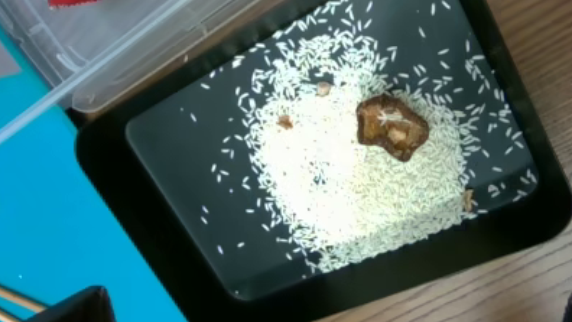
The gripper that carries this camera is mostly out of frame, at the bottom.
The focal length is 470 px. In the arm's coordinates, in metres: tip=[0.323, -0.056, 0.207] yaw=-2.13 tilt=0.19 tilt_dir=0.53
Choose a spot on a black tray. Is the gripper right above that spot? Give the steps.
Black tray: at (241, 305)
Spot straight below the gripper: (395, 87)
Offset right in the image ≈ -0.111 m
Offset up in the image ≈ -0.178 m
Image right, in the arm's axes = (cos(yaw), sin(yaw)) = (cos(-2.13), sin(-2.13)) = (-0.531, -0.848)
Image up, in the arm's axes = (-sin(yaw), cos(yaw)) = (0.848, -0.531)
Move = offset right × image right + offset up × image up = -0.111 × (-0.531, -0.848) + (-0.178) × (0.848, -0.531) = (-0.092, 0.189) m
Goal = tip + move = (0.323, -0.056) + (-0.092, 0.189) = (0.231, 0.133) m
Length of the move = √((-0.092)² + 0.189²) = 0.210 m
Lined up (within 0.02 m)? 0.210 ≥ 0.02, so no
